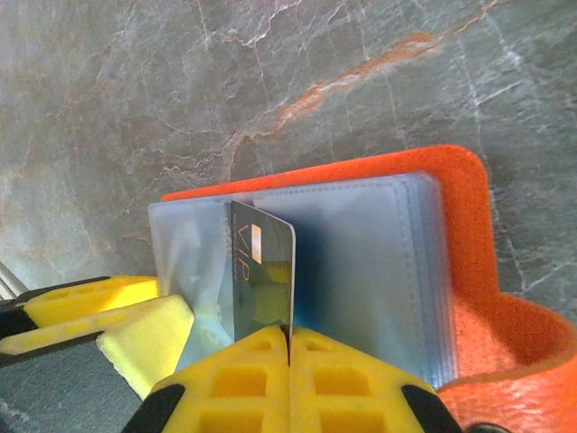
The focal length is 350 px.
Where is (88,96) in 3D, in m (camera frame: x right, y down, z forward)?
(-0.123, -0.070, 0.211)

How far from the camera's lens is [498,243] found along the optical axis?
0.267ft

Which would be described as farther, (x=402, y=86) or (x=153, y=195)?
(x=153, y=195)

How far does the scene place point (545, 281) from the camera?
7.6cm

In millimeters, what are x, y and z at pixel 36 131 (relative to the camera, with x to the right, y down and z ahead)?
(-208, -67, 284)

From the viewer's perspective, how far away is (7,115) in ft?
1.087

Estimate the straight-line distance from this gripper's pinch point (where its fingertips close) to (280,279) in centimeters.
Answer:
1.8

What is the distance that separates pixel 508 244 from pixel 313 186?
0.160ft

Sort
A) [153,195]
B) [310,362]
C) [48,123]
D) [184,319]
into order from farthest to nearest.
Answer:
[48,123] > [153,195] > [184,319] > [310,362]

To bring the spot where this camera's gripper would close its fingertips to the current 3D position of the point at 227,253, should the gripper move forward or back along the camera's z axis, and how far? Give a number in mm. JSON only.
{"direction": "forward", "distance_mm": 41}

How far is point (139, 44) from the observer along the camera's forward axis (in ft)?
0.551

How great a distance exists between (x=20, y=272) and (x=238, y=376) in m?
0.430

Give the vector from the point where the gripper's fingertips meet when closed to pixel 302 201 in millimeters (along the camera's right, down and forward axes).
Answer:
(3, -39, 6)

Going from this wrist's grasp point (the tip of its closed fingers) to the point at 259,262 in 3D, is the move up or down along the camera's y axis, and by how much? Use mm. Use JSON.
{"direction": "up", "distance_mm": 20}

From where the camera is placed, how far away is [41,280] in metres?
0.337

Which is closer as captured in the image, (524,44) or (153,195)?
(524,44)

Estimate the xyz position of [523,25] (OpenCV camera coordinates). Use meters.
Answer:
(0.048, -0.039, 0.073)

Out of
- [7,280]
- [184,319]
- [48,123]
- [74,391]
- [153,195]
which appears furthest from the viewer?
[7,280]

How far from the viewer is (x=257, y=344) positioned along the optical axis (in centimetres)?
8.0

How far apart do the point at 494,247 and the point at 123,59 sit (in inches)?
7.36

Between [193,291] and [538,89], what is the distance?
13.6 cm

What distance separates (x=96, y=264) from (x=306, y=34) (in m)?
0.213

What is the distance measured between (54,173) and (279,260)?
0.827ft

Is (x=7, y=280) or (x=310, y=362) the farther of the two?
(x=7, y=280)

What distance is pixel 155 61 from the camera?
0.161m

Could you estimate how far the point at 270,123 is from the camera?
0.399 feet

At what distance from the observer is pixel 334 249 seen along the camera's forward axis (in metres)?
0.094
